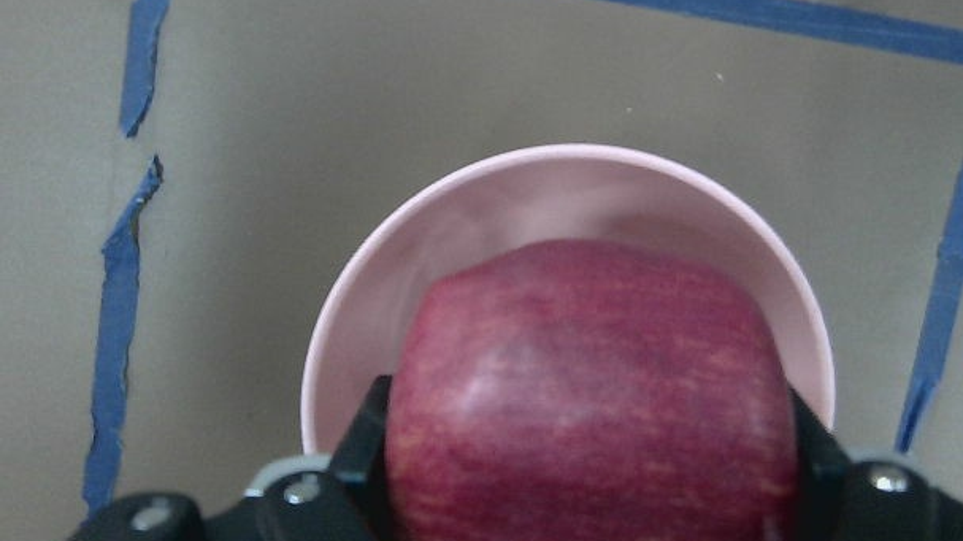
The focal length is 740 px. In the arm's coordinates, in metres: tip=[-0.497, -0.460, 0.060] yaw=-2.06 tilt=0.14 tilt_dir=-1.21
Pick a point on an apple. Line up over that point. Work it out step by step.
Apple: at (590, 449)
Spot straight below the gripper: (574, 412)
Offset right in the image ~ -0.005 m (as if seen from straight overhead; perspective puts the point's pixel right of the landing spot)
Offset up in the image ~ 0.011 m (as if seen from straight overhead; perspective puts the point's pixel below the landing spot)
Image right, in the arm's axes = (cos(yaw), sin(yaw)) = (cos(-2.06), sin(-2.06)) = (-0.470, -0.883)
Image up, in the arm's axes = (-sin(yaw), cos(yaw)) = (0.883, -0.470)
Move = offset right * image right + offset up * image up = -0.005 * (-0.470, -0.883) + 0.011 * (0.883, -0.470) = (0.012, -0.001) m
New position = tip + move = (-0.497, -0.460) + (0.012, -0.001) = (-0.485, -0.461) m
Length of the move = sqrt(0.012**2 + (-0.001)**2) = 0.012 m
Already lined up (within 0.02 m)? 0.012 < 0.02, so yes
